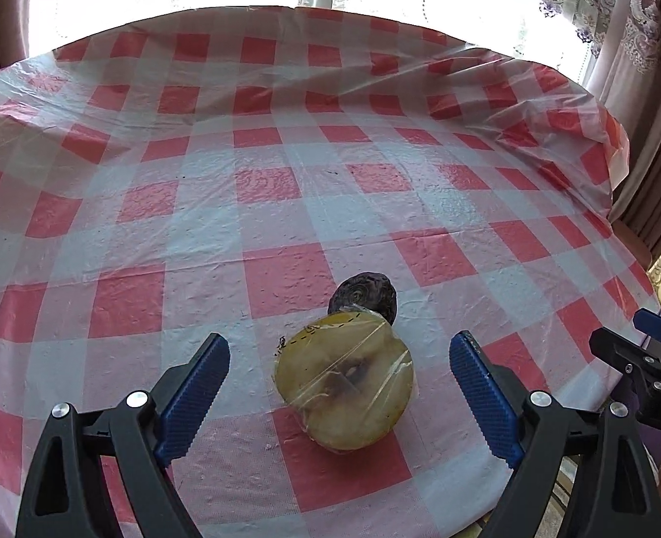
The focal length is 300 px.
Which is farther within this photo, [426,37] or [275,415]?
[426,37]

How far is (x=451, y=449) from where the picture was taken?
130mm

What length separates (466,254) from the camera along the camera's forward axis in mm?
231

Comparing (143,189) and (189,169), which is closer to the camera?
(143,189)

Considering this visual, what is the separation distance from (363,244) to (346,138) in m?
0.192

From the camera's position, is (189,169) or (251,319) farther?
(189,169)

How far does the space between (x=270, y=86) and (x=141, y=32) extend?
253 millimetres

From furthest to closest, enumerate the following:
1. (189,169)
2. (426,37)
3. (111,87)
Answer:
1. (426,37)
2. (111,87)
3. (189,169)

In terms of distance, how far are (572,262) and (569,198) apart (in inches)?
7.26

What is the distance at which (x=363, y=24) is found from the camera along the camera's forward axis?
416 millimetres

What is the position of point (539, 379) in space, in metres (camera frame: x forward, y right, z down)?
(0.158, 0.138, 0.076)

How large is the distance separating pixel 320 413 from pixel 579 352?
205mm

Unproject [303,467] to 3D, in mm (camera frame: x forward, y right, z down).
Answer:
(121, -13, 93)

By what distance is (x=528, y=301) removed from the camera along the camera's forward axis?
0.204 m

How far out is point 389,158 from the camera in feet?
1.072

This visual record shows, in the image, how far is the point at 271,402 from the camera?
14.2cm

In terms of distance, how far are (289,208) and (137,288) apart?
13.4 cm

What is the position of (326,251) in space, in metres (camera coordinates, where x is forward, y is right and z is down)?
(0.216, -0.003, -0.013)

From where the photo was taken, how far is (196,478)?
108 mm

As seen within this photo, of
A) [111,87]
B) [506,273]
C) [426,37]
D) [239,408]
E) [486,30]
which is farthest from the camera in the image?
[486,30]

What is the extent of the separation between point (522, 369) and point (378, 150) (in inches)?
11.05

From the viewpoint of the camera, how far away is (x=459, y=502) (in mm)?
109

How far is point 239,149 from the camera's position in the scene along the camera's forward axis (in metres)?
0.307
